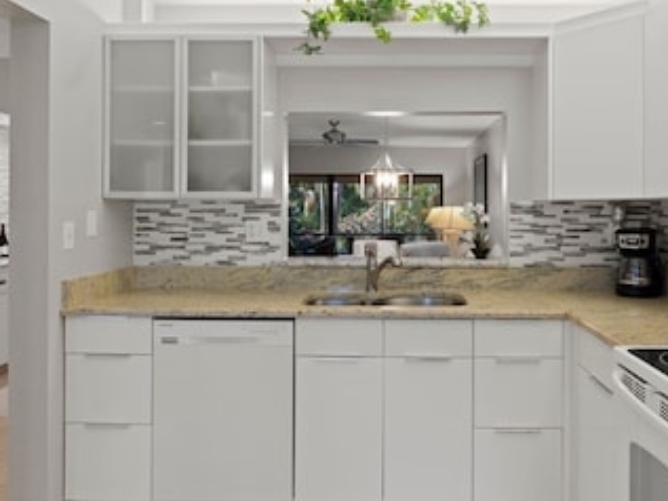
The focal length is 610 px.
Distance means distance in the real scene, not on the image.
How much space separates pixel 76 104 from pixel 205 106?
53 cm

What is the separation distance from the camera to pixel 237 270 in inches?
125

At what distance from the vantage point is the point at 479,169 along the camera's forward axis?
126 inches

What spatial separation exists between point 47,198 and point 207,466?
48.4 inches

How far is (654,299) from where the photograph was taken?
2.69m

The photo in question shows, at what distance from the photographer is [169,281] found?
10.5 ft

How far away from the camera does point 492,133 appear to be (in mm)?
3140

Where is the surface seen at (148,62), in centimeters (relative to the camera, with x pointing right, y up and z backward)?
(-84, 87, -285)

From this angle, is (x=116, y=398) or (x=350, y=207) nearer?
(x=116, y=398)

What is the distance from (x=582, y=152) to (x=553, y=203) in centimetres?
49

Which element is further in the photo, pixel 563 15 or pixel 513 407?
pixel 563 15

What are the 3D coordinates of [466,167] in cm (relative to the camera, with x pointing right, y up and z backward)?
(72, 45, -323)

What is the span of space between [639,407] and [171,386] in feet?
5.84

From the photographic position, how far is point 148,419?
2.61 meters

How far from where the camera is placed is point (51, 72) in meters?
2.46

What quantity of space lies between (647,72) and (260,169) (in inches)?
67.1

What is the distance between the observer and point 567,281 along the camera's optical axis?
3004mm

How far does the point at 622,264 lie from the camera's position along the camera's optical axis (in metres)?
2.78

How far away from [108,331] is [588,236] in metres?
2.27

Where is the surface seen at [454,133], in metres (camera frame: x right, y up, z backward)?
(0.65, 0.63, -3.20)

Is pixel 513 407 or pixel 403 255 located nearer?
pixel 513 407
